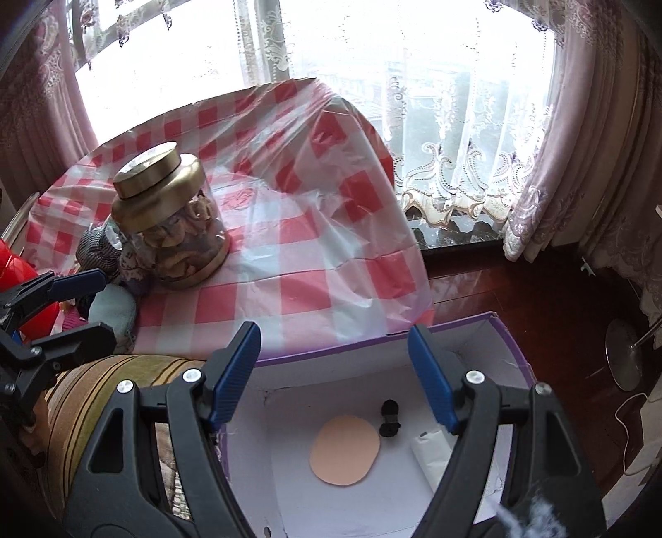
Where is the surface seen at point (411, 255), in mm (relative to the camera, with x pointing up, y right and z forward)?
(3, 94, 303)

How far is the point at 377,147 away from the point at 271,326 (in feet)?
1.129

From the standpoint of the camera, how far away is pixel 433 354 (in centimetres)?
8.8

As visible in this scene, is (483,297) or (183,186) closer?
(183,186)

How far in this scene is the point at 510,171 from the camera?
2.787 ft

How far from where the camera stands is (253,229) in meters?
0.372

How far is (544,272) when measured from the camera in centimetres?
98.1

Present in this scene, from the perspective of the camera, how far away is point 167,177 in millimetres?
227

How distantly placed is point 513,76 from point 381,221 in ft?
2.773

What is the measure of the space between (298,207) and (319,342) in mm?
223

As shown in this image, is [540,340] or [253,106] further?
[540,340]

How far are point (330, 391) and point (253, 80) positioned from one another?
757mm

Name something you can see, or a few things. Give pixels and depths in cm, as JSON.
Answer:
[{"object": "purple box", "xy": [502, 331], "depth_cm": 22.7}, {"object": "red-and-white checked cloth", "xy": [306, 289], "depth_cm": 29.1}, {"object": "white roll", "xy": [430, 451], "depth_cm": 21.5}]

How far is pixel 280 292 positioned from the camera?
0.961 feet

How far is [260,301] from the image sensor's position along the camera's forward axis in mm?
286

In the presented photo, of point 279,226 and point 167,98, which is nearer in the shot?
point 279,226

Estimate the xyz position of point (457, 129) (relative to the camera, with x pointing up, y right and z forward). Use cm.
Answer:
(43.9, 41.9, 71.4)

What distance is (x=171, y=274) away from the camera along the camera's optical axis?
11.09 inches
